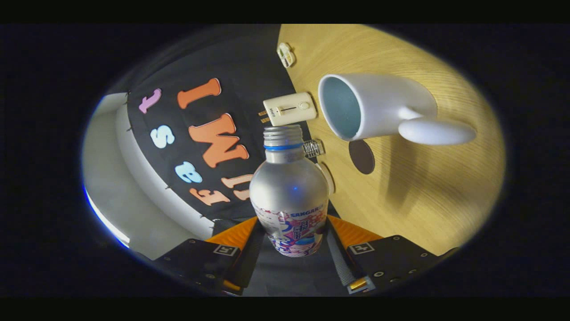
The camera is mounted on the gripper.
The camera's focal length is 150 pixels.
how wide the bottle at 287,184 is? Answer in millimetres. Answer: 60 millimeters
distance camera the bottle at 287,184
Answer in millimetres. Answer: 96 millimeters
